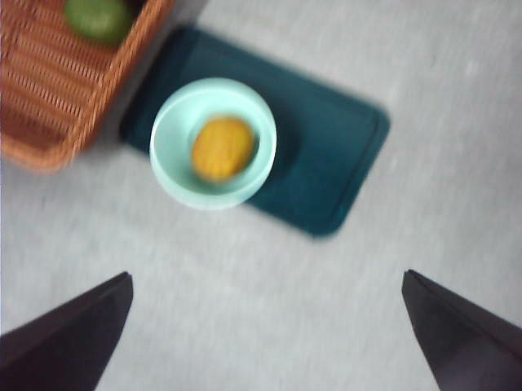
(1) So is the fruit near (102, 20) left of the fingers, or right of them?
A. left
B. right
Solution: A
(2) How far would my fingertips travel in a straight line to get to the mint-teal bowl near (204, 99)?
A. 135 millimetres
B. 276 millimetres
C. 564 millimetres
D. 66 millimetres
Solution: B
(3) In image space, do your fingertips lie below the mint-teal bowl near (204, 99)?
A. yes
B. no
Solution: A
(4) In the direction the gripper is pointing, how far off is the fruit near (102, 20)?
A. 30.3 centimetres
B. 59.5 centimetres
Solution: A
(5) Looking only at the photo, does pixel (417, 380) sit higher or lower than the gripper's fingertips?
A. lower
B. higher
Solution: A
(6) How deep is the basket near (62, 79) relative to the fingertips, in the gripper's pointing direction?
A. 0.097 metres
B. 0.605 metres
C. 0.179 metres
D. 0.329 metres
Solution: D
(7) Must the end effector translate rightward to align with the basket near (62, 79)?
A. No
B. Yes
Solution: A
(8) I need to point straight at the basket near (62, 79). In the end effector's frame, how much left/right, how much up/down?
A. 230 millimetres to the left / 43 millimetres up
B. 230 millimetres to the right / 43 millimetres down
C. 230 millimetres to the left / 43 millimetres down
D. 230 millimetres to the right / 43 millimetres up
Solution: A
